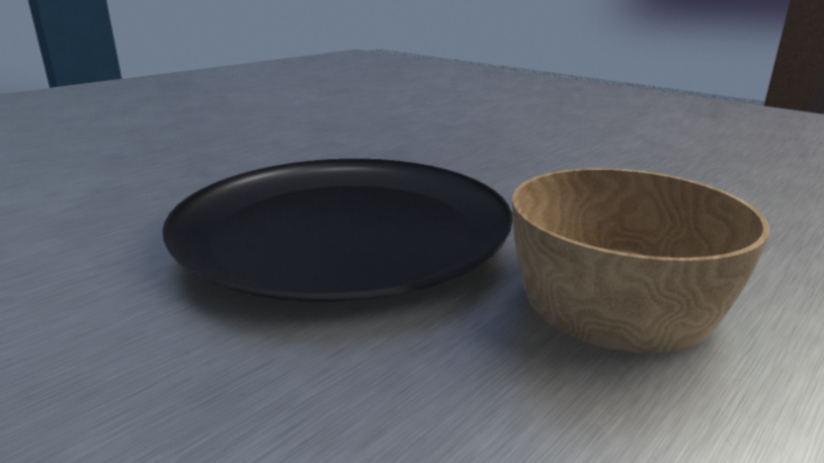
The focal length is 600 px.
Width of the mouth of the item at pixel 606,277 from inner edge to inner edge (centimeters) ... 12.9 centimetres
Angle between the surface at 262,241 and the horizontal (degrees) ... 0°
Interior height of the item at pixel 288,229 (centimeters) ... 1.7 centimetres
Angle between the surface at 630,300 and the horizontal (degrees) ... 79°
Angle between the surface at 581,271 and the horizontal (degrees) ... 82°
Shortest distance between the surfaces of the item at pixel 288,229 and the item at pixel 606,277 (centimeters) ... 1.6 centimetres
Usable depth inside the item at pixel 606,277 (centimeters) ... 5.2 centimetres
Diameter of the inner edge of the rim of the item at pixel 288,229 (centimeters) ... 24.3 centimetres
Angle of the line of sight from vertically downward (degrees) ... 66°
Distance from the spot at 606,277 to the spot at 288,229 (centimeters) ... 24.5 centimetres
